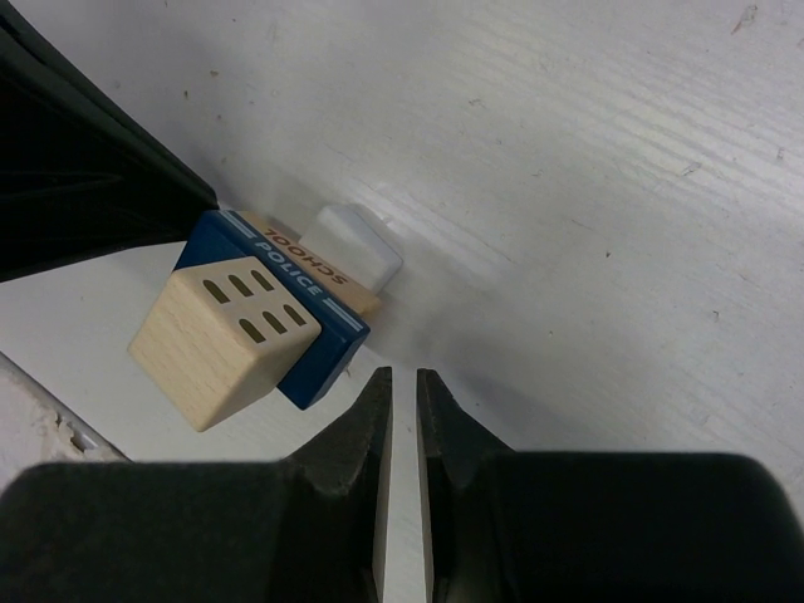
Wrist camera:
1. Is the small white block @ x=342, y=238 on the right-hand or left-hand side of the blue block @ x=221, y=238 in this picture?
Right
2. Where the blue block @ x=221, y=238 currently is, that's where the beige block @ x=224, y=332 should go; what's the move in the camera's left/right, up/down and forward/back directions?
Left 1.1 cm, up 2.5 cm, forward 2.8 cm
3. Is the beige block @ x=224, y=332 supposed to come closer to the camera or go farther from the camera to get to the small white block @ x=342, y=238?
Farther
